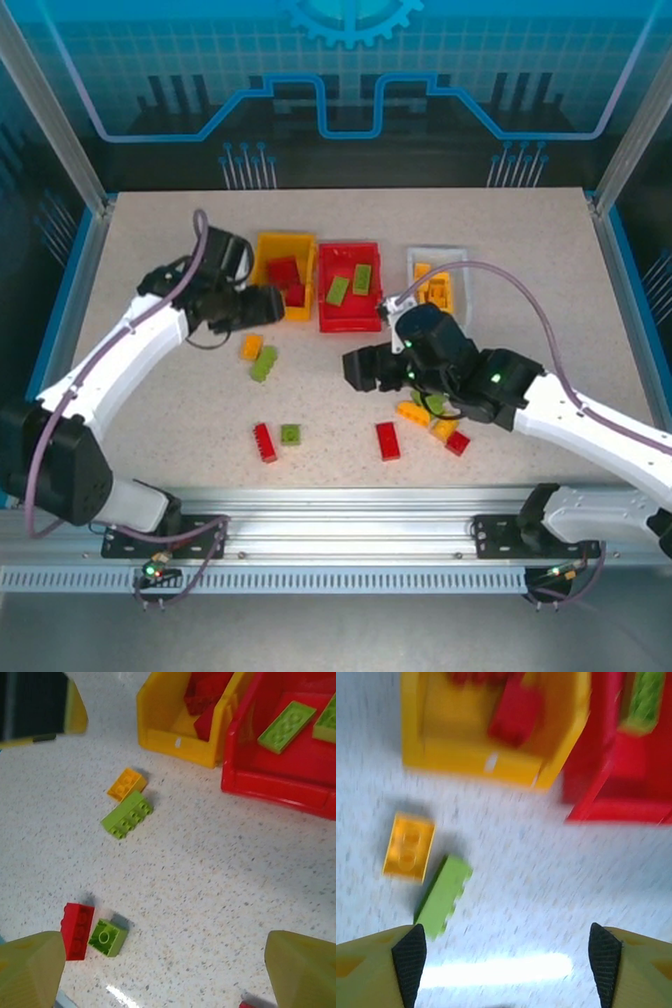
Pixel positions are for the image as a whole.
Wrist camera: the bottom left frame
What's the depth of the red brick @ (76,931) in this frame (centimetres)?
31.4 cm
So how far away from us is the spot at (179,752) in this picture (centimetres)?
34.6 cm
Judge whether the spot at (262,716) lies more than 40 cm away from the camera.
No
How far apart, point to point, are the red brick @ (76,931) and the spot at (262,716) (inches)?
12.9 in
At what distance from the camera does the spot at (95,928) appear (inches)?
12.1 in
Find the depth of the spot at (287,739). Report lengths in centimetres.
32.2 cm
